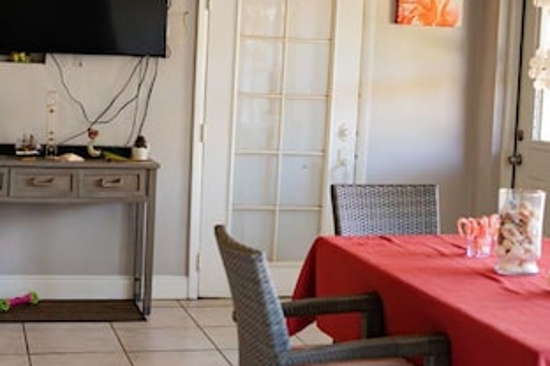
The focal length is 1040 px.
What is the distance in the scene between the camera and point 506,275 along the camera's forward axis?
11.1 feet

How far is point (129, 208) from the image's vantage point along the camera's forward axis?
5.93m

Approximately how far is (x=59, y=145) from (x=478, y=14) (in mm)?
2661

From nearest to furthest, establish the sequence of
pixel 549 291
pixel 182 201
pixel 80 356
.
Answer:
pixel 549 291 → pixel 80 356 → pixel 182 201

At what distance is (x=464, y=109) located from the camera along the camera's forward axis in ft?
21.2

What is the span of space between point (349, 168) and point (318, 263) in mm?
2344

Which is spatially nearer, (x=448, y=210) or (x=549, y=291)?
(x=549, y=291)

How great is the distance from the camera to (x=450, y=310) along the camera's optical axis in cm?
293

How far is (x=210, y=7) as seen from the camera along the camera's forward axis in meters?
5.91

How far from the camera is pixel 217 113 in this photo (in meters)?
6.01

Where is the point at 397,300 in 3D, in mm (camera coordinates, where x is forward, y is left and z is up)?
(3299, -386, -370)

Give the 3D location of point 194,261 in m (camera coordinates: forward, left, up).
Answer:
(6.06, 0.47, -0.46)

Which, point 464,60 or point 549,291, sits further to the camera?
point 464,60

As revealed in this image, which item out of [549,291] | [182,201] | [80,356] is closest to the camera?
[549,291]

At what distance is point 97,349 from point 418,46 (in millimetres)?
2737

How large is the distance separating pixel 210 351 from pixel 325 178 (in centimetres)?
159

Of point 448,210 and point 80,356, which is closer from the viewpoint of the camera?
point 80,356

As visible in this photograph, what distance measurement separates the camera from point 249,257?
9.58 ft

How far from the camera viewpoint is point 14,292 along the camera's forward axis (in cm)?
578

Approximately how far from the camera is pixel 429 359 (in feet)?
9.67

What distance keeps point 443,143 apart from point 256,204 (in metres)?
1.24

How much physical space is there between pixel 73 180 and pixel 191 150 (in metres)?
0.81

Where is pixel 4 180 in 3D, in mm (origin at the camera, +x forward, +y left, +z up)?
(5368, 1416, 14)
